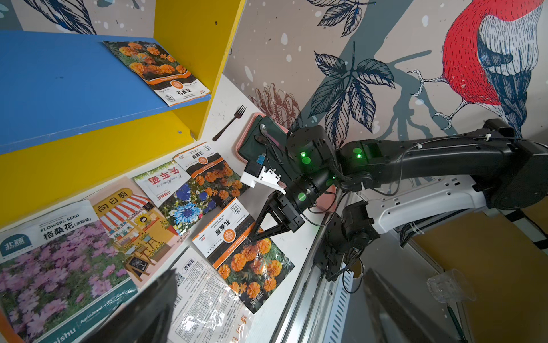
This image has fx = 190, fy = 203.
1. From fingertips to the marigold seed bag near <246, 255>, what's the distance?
about 13.1 in
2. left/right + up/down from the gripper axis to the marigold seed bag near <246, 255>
2.0 in left, then 9.7 in down
